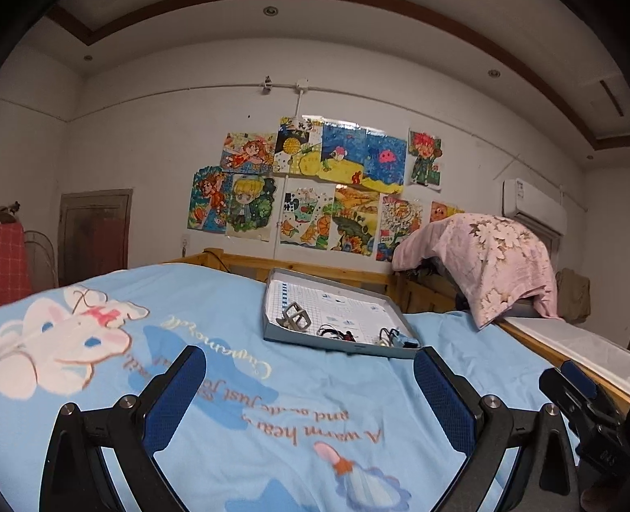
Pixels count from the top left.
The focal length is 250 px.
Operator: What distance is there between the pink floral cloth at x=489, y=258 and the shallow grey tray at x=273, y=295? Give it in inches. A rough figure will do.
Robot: roughly 25 inches
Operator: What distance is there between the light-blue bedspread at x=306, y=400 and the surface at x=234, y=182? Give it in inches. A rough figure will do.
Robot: roughly 50 inches
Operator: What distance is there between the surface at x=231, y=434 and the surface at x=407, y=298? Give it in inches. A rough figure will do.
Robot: roughly 49 inches
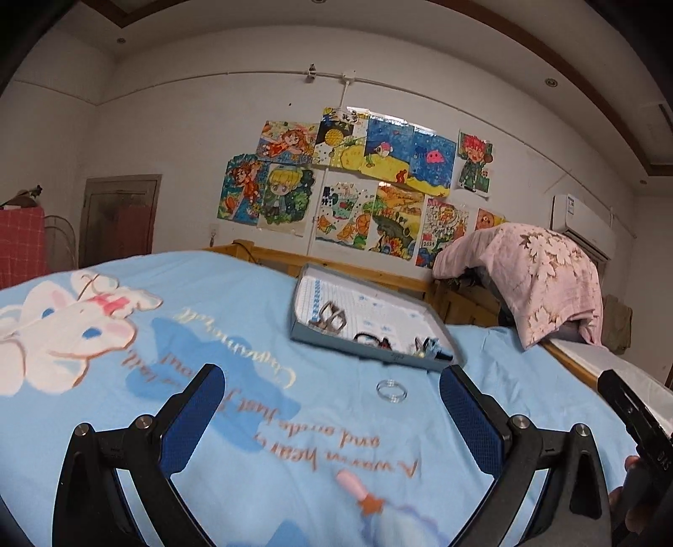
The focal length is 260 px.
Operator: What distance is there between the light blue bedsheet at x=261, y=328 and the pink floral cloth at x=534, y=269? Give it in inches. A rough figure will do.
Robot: roughly 28 inches
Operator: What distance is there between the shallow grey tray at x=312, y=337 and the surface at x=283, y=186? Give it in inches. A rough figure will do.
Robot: roughly 42 inches
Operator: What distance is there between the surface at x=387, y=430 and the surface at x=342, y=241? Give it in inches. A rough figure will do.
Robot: roughly 44 inches
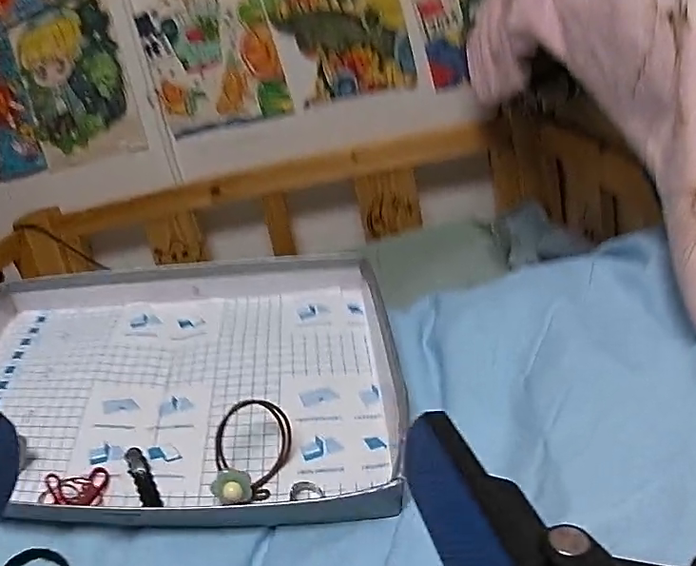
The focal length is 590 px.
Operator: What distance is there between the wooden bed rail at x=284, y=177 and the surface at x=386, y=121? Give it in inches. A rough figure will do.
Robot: roughly 9 inches
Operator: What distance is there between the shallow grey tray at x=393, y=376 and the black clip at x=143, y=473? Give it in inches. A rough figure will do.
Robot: roughly 7 inches
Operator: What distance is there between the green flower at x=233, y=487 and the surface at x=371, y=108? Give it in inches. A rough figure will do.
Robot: roughly 37 inches
